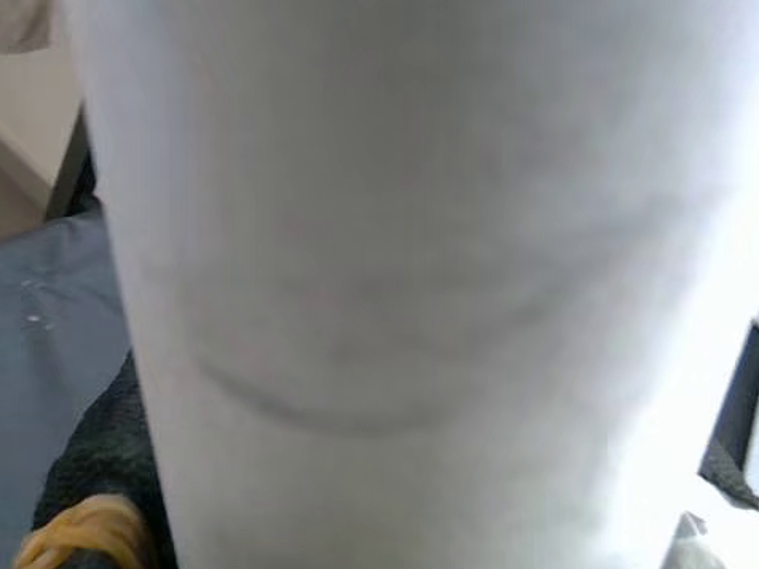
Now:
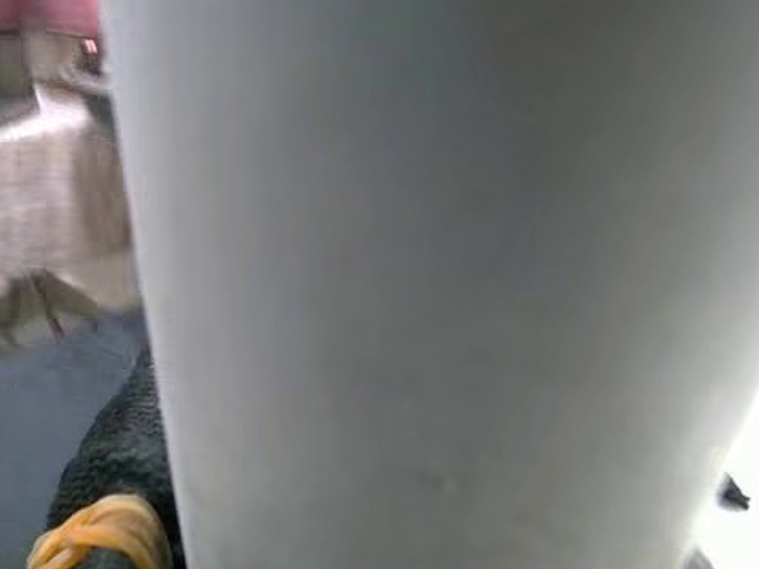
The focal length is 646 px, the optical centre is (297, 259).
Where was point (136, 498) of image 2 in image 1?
moved
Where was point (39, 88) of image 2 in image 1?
out of view
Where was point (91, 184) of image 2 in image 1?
out of view
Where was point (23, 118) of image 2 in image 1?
out of view
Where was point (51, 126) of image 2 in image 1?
out of view
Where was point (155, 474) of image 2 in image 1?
on the gripper
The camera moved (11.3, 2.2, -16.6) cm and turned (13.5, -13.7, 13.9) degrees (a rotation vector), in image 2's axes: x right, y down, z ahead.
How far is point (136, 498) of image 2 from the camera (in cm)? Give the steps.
In image 1: it moved, so can't triangulate
Depth by eye ≈ 6.3 cm
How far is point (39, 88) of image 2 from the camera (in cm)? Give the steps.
In image 1: out of view, so can't triangulate
Depth by eye ≈ 96.5 cm
